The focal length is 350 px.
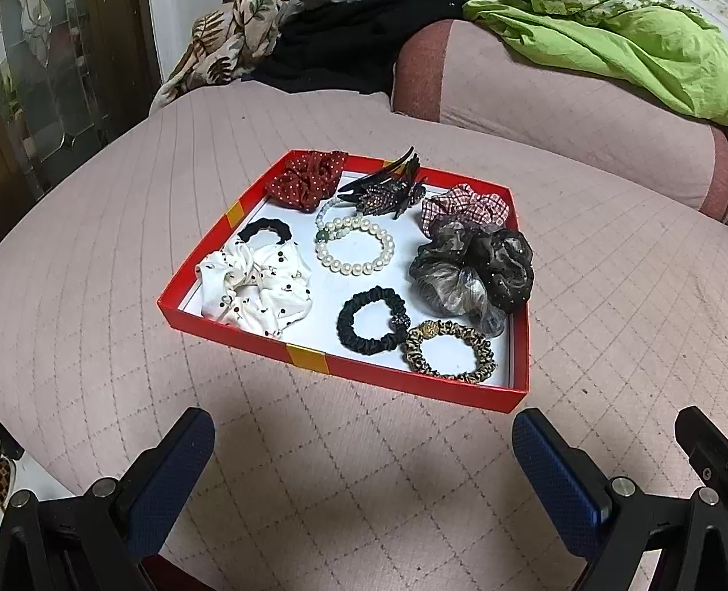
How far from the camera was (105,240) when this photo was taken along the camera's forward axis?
1.074 ft

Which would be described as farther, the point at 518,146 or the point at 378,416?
the point at 518,146

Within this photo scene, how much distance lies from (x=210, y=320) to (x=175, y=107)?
0.683 metres

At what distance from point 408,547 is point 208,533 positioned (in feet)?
0.376

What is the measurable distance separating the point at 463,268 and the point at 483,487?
15.2 cm

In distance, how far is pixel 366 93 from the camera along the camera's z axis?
2.116 feet

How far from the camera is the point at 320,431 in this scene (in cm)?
20.1

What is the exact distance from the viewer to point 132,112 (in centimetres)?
85.0

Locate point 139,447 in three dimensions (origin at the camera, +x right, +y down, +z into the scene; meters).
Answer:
(-0.149, 0.099, 0.184)

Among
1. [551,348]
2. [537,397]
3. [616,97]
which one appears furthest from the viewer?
[616,97]

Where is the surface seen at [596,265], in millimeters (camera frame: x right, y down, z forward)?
(258, -35, 330)

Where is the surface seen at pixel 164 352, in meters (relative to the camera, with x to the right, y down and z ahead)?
(-0.150, 0.041, 0.232)

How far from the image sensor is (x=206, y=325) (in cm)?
22.7

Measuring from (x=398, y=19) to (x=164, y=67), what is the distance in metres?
0.841

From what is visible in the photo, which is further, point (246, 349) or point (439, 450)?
point (246, 349)

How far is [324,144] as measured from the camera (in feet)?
1.574

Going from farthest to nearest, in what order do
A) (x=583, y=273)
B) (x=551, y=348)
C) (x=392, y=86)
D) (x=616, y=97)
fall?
(x=392, y=86) > (x=616, y=97) > (x=583, y=273) > (x=551, y=348)

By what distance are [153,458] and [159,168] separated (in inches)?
19.94

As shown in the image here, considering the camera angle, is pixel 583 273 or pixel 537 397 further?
pixel 583 273

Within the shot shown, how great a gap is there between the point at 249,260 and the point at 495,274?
17.8 cm

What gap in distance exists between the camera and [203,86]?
2.264ft

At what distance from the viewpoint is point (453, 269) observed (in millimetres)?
256

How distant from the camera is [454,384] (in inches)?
7.96
